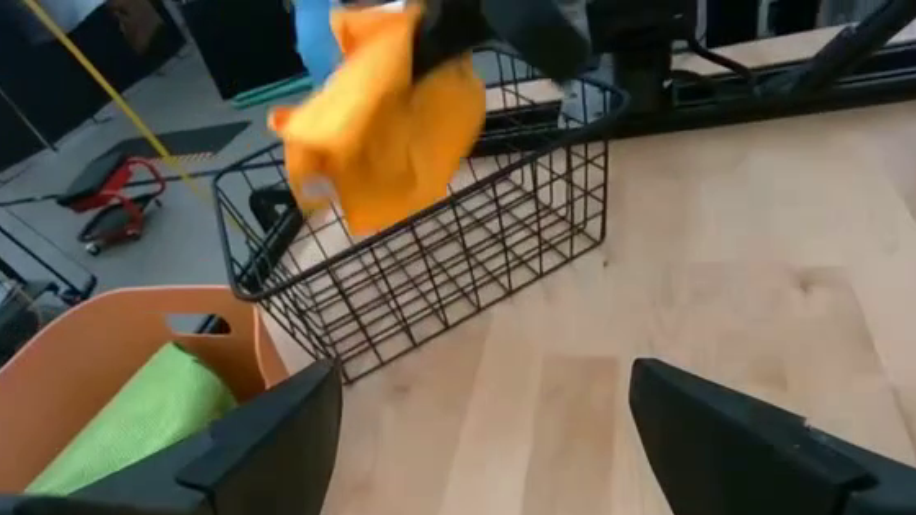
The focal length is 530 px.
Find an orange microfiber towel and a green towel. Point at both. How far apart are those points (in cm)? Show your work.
Orange microfiber towel: pixel (380, 136), depth ≈ 33.6 cm
Green towel: pixel (174, 398), depth ≈ 31.3 cm
Difference in the image plane ≈ 20.2 cm
Depth difference = 33.6 − 31.3 = 2.3 cm
Distance = √(difference in the image plane² + depth difference²) = √(20.2² + 2.3²) = 20.3 cm
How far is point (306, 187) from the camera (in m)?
0.33
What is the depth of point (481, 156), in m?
0.59
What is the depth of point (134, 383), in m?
0.34
